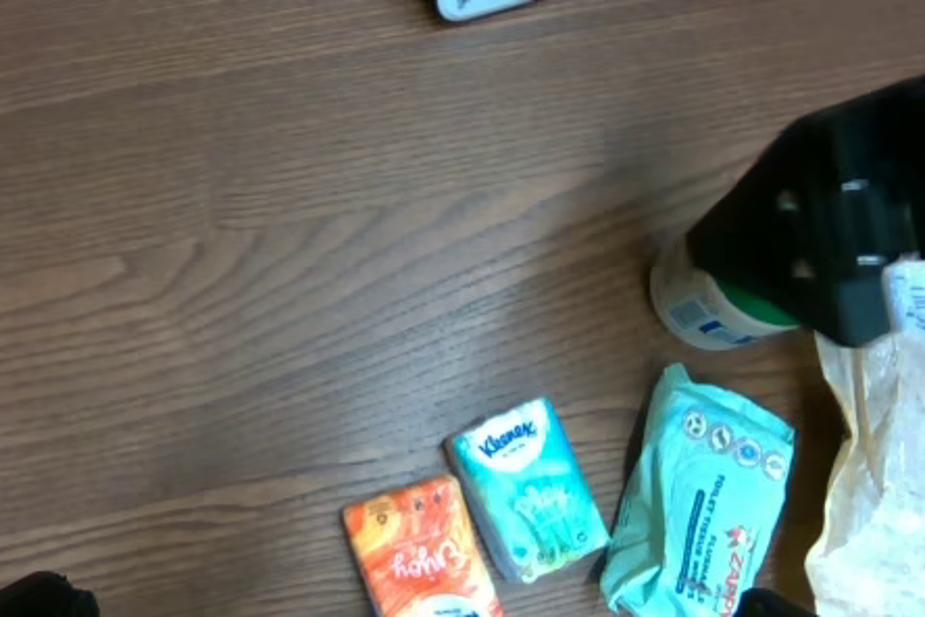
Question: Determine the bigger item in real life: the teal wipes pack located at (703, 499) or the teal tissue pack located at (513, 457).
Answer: teal wipes pack

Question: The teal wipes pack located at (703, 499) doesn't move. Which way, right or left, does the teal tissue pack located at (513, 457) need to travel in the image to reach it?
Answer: right

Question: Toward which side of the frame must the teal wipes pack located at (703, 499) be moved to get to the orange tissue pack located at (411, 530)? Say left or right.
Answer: left

